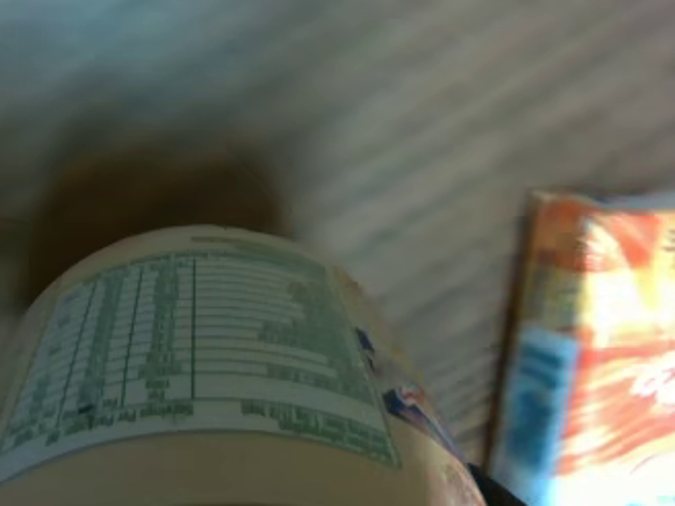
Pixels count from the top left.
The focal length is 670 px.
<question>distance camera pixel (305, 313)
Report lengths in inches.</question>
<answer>3.5 inches</answer>
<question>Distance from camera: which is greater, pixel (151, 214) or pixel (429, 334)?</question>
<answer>pixel (429, 334)</answer>
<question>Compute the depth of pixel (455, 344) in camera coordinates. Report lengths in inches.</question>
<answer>6.3 inches</answer>
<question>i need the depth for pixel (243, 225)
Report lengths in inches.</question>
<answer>5.5 inches</answer>
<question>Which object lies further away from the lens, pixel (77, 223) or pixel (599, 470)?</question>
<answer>pixel (599, 470)</answer>
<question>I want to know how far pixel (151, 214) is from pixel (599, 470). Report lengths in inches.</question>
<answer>4.4 inches</answer>
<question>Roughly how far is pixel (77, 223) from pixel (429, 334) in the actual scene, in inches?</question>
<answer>3.2 inches</answer>
